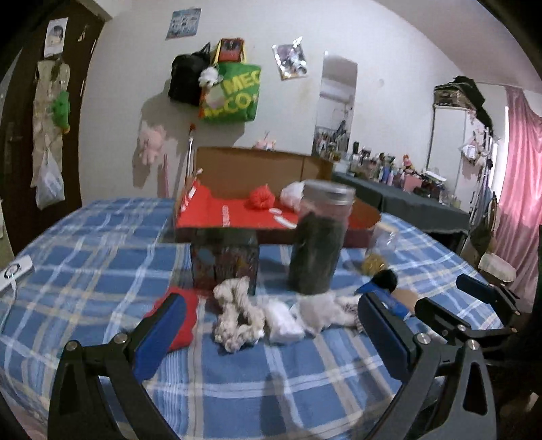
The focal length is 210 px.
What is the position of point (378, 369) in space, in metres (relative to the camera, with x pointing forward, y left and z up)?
(0.143, -0.098, -0.123)

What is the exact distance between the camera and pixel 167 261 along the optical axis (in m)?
0.255

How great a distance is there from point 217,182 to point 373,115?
59.17 inches

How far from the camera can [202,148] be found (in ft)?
1.530

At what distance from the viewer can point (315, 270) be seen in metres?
0.227

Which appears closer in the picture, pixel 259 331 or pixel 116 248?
pixel 259 331

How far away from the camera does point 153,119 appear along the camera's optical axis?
3.407 feet

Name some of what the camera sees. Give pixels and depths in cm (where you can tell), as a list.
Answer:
- tall dark jar [318, 237]: 21.2 cm
- white folded cloth [283, 322]: 17.4 cm
- cardboard box [257, 162]: 51.4 cm
- beige knotted rope [237, 315]
- checked tablecloth [102, 257]: 23.0 cm

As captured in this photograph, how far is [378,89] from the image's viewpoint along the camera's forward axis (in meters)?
1.222

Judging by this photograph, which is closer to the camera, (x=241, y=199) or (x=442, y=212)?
(x=241, y=199)

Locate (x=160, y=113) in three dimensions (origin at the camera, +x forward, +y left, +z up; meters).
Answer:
(1.031, 0.714, 0.785)

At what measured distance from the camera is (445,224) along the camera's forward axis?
106.3 centimetres

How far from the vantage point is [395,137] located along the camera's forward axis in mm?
1440

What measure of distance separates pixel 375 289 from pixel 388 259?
6.9 centimetres

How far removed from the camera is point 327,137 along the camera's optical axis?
1347 millimetres

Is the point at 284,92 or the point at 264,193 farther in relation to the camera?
the point at 284,92

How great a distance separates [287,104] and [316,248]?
1.318 meters

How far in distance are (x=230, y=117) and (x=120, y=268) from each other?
1.074 metres
